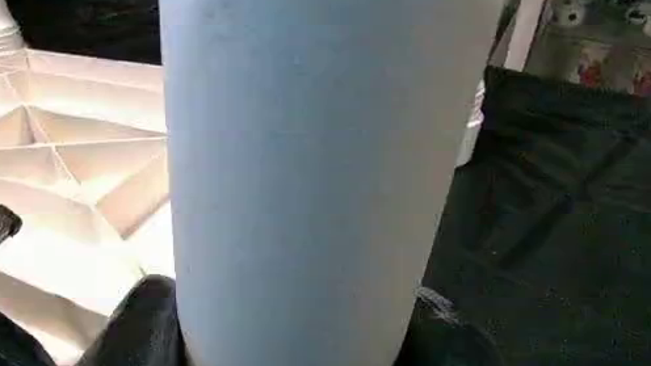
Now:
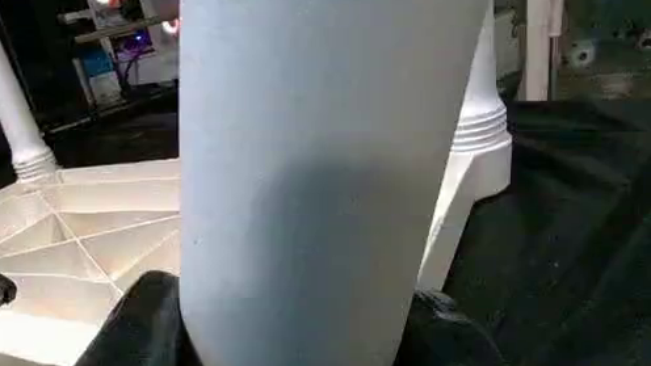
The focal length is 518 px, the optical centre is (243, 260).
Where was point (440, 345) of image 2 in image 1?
on the gripper
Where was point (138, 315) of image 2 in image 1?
on the gripper
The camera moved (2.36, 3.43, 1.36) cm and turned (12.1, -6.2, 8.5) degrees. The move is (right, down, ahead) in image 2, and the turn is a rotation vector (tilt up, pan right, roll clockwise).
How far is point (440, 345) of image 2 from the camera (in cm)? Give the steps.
In image 1: it moves with the camera, so can't triangulate
Estimated depth ~ 6.5 cm
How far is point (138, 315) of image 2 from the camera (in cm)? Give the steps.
In image 1: it moves with the camera, so can't triangulate
Estimated depth ~ 6.8 cm
